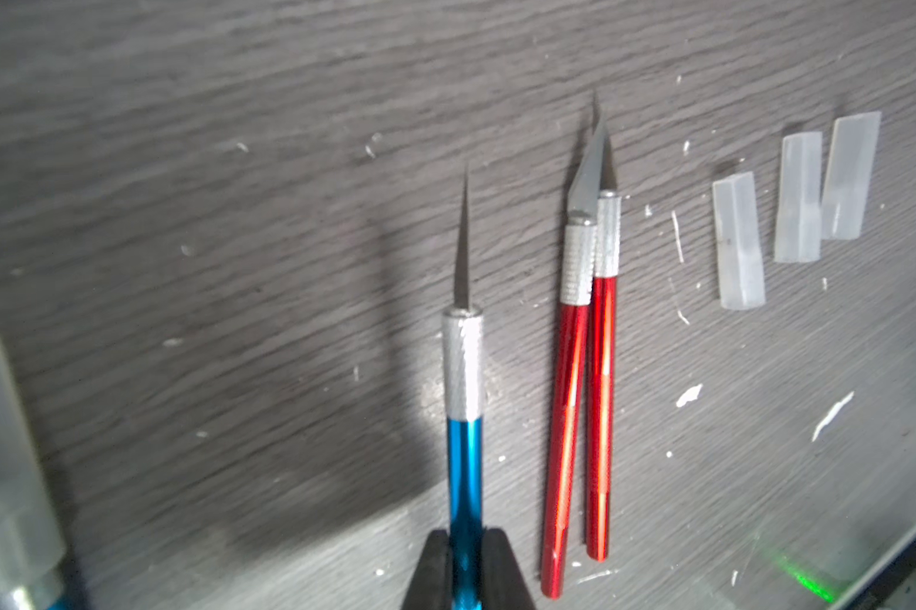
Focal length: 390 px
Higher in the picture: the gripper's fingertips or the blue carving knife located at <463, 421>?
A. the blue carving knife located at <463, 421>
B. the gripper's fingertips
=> A.
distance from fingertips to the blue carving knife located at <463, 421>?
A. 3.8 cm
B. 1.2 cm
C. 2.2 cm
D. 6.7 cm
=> A.
